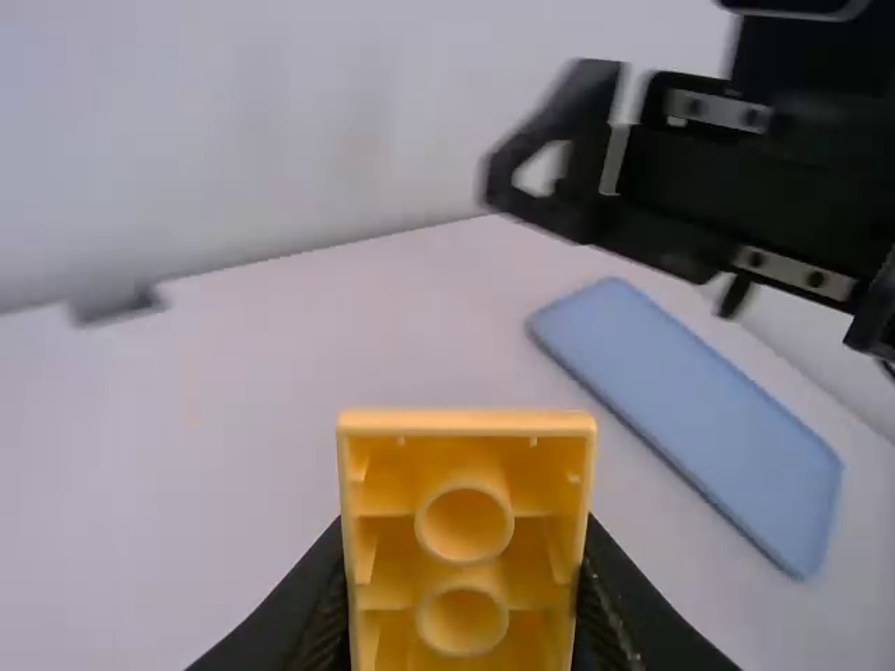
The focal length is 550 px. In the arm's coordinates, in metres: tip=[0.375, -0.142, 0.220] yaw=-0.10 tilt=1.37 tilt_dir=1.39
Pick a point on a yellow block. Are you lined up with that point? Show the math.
Yellow block: pixel (464, 561)
Where the gripper would land if lowered vertically: (462, 538)
Error right in the image ≈ -0.005 m
Error up in the image ≈ -0.013 m
Image right, in the arm's axes = (cos(yaw), sin(yaw)) = (cos(-0.10), sin(-0.10)) = (0.995, -0.100)
Image up, in the arm's axes = (-sin(yaw), cos(yaw)) = (0.100, 0.995)
Move = error right × image right + error up × image up = -0.005 × (0.995, -0.100) + (-0.013) × (0.100, 0.995) = (-0.006, -0.012) m
Target = tip + move = (0.375, -0.142) + (-0.006, -0.012) = (0.369, -0.154) m
Length of the move = √((-0.006)² + (-0.012)²) = 0.013 m
Lined up (within 0.02 m)? 0.013 < 0.02, so yes
